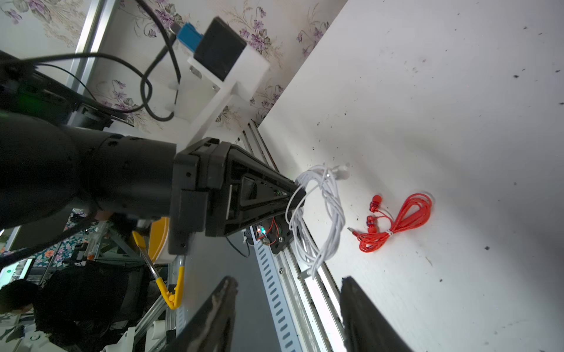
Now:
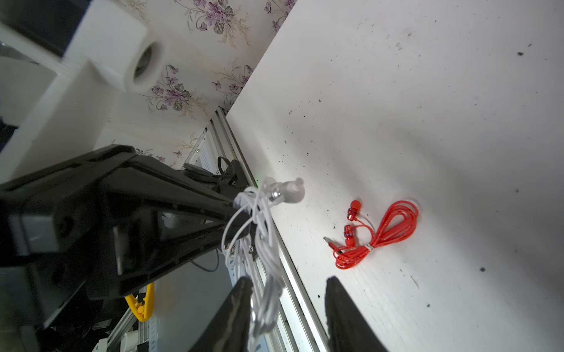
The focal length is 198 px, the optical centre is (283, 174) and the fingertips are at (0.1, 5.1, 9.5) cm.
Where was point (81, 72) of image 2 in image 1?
[231, 88]
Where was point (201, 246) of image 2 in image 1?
[272, 210]
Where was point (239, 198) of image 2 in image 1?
[300, 176]
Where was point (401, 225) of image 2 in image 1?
[417, 214]
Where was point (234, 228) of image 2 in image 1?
[297, 199]
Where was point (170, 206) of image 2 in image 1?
[261, 176]
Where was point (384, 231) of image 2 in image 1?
[402, 218]
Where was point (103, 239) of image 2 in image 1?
[224, 192]
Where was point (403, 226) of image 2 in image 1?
[419, 214]
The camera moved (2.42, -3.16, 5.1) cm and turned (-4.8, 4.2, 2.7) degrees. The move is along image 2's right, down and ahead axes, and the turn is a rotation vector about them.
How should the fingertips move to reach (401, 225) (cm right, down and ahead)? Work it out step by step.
Match in image 1: (417, 214)
Lens distortion: small
Without the rotation = (417, 214) rotated by (4.8, -4.2, -2.7) degrees = (397, 190)
Parallax in y = 190 - 225 = -35 px
Pixels from centre = 190 - 174 = 16 px
Depth = (focal length · move down - pixels from centre · move ahead) / parallax = (198 · (-3.16) - 16 · 5.1) / (-35) = (-625.68 - 81.6) / (-35) = -707.28 / (-35) = 20.2 cm
Right of the camera ≈ 12.0 cm
Down from the camera ≈ 4.8 cm
From the fingertips = (right, down, depth) - fingertips = (12.0, 4.8, 20.2) - (0.1, 5.1, 9.5) = (11.9, -0.3, 10.7) cm
Would closing now pinch that exact spot? no
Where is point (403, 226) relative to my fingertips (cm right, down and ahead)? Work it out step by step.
Match in image 1: (419, 214)
Lens distortion: small
Without the rotation = (419, 214) rotated by (4.8, -4.2, -2.7) degrees = (398, 190)
Parallax in y = 190 - 226 = -36 px
Pixels from centre = 190 - 174 = 16 px
Depth = (focal length · move down - pixels from centre · move ahead) / parallax = (198 · (-3.16) - 16 · 5.1) / (-36) = (-625.68 - 81.6) / (-36) = -707.28 / (-36) = 19.6 cm
Right of the camera ≈ 11.8 cm
Down from the camera ≈ 4.8 cm
From the fingertips = (right, down, depth) - fingertips = (11.8, 4.8, 19.6) - (0.1, 5.1, 9.5) = (11.7, -0.3, 10.1) cm
Would closing now pinch that exact spot? no
